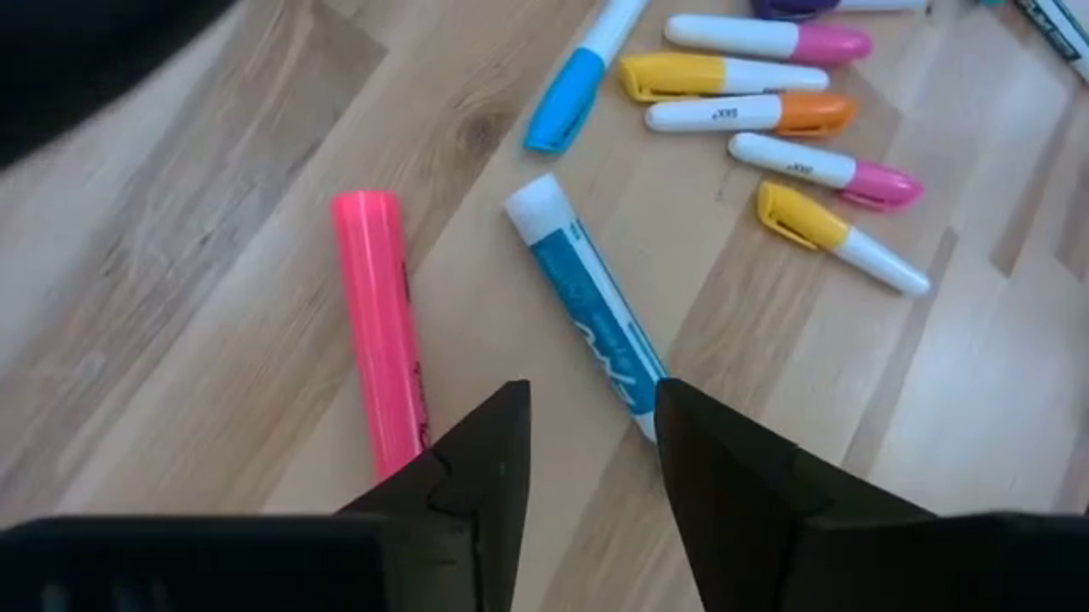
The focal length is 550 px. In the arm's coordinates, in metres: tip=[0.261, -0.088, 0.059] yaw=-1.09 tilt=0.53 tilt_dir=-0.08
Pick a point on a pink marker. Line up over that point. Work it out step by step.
Pink marker: pixel (364, 209)
Spot straight below the gripper: (514, 391)
Offset right in the picture: about -0.047 m
Offset up in the picture: about 0.050 m
Picture right, in the arm's axes = (cos(yaw), sin(yaw)) = (cos(-1.09), sin(-1.09)) = (0.462, -0.887)
Picture up, in the arm's axes = (-sin(yaw), cos(yaw)) = (0.887, 0.462)
Move = offset right * picture right + offset up * picture up = -0.047 * (0.462, -0.887) + 0.050 * (0.887, 0.462) = (0.023, 0.065) m
Target = tip + move = (0.261, -0.088) + (0.023, 0.065) = (0.284, -0.023) m
Distance to move = sqrt(0.023^2 + 0.065^2) = 0.069 m
Lined up before the move (within 0.02 m)? 0.069 >= 0.02, so no
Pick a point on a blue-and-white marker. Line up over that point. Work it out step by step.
Blue-and-white marker: pixel (541, 215)
Spot straight below the gripper: (514, 391)
Offset right in the picture: about 0.004 m
Offset up in the picture: about 0.053 m
Picture right, in the arm's axes = (cos(yaw), sin(yaw)) = (cos(-1.09), sin(-1.09)) = (0.462, -0.887)
Picture up, in the arm's axes = (-sin(yaw), cos(yaw)) = (0.887, 0.462)
Move = offset right * picture right + offset up * picture up = 0.004 * (0.462, -0.887) + 0.053 * (0.887, 0.462) = (0.049, 0.021) m
Target = tip + move = (0.261, -0.088) + (0.049, 0.021) = (0.310, -0.067) m
Distance to move = sqrt(0.049^2 + 0.021^2) = 0.053 m
Lined up before the move (within 0.02 m)? 0.053 >= 0.02, so no
